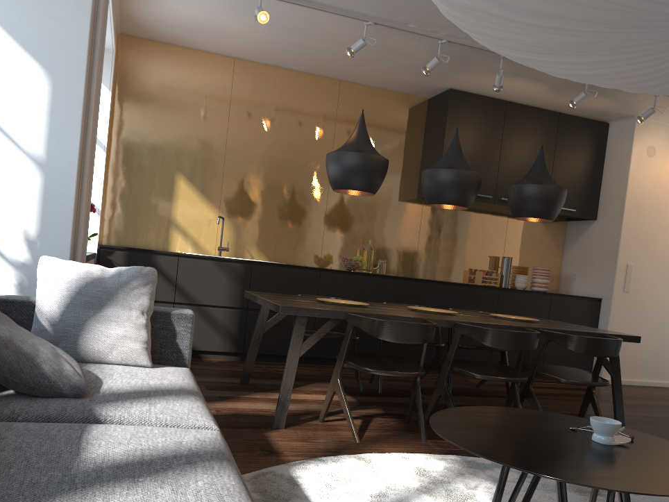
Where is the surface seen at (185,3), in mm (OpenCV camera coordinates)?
(-1141, -1884, 4834)

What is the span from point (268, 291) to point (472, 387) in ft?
6.51

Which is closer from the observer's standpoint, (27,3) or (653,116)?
(27,3)

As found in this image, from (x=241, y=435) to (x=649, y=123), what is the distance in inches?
218

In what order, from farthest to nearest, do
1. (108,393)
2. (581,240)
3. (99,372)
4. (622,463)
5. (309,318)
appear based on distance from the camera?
(581,240) > (309,318) > (99,372) > (108,393) > (622,463)

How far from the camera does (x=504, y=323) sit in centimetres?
392

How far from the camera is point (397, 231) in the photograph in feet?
21.5

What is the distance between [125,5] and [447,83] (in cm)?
297

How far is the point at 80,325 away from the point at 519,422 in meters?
1.67

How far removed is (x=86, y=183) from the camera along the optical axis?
3.06 m

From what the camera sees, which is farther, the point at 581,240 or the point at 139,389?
the point at 581,240

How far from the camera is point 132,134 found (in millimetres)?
5699

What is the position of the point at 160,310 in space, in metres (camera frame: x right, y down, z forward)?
(-0.77, 0.26, 2.69)

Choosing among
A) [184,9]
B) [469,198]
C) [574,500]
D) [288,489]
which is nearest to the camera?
[288,489]

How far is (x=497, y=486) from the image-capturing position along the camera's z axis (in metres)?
1.95

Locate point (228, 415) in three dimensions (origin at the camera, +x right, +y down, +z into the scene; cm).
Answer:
(-61, 95, 347)

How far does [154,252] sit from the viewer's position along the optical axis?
511 centimetres

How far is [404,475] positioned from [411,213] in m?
4.15

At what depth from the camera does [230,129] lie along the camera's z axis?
5982 mm

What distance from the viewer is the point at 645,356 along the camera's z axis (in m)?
6.58

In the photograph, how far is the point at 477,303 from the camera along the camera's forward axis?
607 centimetres

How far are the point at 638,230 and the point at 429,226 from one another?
2.17 m

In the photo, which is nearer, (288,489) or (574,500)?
(288,489)
